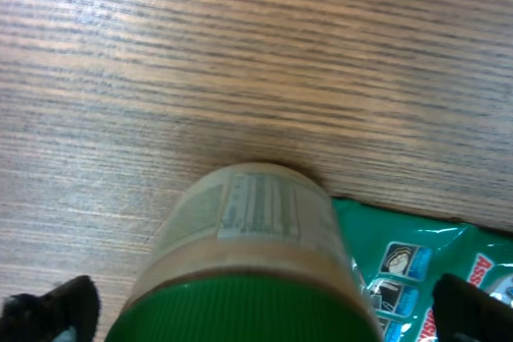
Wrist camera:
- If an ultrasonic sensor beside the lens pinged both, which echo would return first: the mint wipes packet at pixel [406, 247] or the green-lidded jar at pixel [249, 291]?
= the green-lidded jar
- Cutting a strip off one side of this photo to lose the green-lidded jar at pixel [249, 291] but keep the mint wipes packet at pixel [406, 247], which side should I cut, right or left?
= left
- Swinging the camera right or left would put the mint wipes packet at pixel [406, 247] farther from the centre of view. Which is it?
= left
